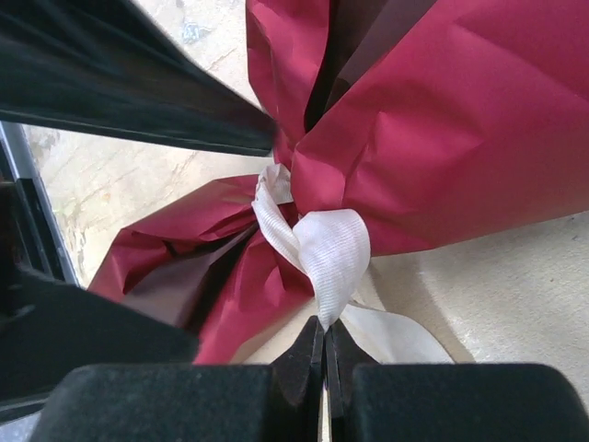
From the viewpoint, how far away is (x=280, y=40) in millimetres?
134

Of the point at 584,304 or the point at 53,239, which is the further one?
the point at 53,239

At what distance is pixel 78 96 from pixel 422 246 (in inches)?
4.24

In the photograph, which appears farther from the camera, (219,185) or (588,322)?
(219,185)

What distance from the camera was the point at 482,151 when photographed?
0.094 m

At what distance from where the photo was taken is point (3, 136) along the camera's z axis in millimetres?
475

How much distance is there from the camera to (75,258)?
0.393 meters

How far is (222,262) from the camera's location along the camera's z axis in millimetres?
183

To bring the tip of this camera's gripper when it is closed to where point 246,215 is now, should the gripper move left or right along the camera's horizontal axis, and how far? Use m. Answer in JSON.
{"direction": "left", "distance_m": 0.032}

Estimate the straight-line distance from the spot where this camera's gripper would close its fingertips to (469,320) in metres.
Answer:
0.066

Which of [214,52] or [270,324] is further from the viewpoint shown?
[214,52]

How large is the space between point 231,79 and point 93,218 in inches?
7.91

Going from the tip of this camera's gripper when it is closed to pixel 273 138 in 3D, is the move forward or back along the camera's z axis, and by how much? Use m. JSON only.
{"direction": "back", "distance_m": 0.041}

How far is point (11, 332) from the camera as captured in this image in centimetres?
14.0

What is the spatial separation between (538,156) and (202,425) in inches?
3.72

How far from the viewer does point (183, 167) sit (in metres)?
0.279

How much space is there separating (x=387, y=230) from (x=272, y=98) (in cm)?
6.7

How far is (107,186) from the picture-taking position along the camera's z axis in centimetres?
34.6

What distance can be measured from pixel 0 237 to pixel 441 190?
15.4cm

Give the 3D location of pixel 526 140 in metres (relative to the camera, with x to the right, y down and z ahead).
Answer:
(0.054, -0.019, 0.088)

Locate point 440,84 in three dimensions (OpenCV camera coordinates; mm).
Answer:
(35, -33, 93)

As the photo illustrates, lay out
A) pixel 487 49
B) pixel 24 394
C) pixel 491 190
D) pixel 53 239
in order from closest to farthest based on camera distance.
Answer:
1. pixel 487 49
2. pixel 491 190
3. pixel 24 394
4. pixel 53 239

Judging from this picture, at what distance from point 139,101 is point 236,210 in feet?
0.318

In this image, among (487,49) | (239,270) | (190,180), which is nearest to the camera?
(487,49)

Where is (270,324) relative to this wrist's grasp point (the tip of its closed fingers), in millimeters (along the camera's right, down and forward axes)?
(-23, 13, 51)

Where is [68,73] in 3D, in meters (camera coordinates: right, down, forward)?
(-0.041, -0.027, 0.076)

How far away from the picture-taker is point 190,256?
0.617 ft
